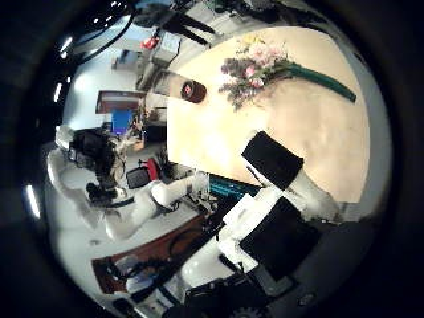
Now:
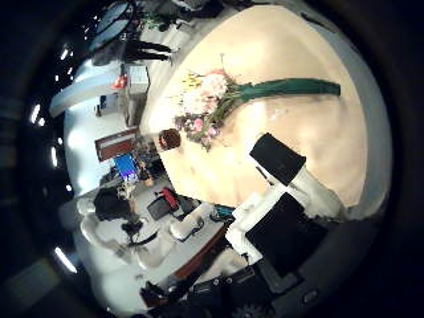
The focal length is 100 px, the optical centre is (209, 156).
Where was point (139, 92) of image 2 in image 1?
[163, 59]
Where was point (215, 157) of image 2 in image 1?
[241, 118]
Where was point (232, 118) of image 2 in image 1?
[273, 86]
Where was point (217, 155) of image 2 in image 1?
[245, 117]
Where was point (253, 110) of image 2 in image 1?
[294, 86]
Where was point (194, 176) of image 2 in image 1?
[202, 139]
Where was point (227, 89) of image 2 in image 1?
[283, 59]
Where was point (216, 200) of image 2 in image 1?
[219, 170]
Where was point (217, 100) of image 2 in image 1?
[273, 62]
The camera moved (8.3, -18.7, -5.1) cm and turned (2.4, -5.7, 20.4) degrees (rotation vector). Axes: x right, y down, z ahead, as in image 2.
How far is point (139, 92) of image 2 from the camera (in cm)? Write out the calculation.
Match in image 1: (163, 59)
Lens distortion: too large to triangulate
Depth by eye: about 205.0 cm
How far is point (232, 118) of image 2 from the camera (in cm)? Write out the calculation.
Match in image 1: (273, 86)
Lens distortion: too large to triangulate
Depth by eye: about 32.0 cm
